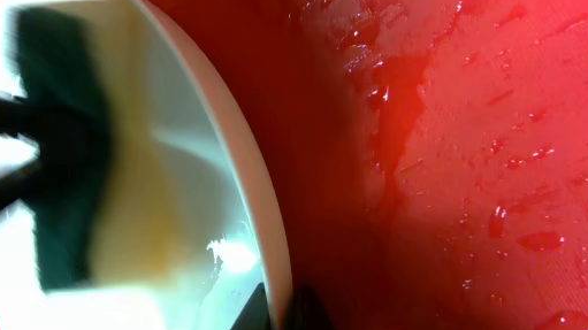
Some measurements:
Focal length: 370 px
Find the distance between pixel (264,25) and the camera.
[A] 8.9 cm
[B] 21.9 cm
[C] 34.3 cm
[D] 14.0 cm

A

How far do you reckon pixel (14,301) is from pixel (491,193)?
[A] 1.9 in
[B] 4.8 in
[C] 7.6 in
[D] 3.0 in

C

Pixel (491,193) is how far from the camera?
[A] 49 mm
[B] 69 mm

B

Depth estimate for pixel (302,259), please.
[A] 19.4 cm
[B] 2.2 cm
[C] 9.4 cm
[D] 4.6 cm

C

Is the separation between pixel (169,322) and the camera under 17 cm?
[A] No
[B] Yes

B

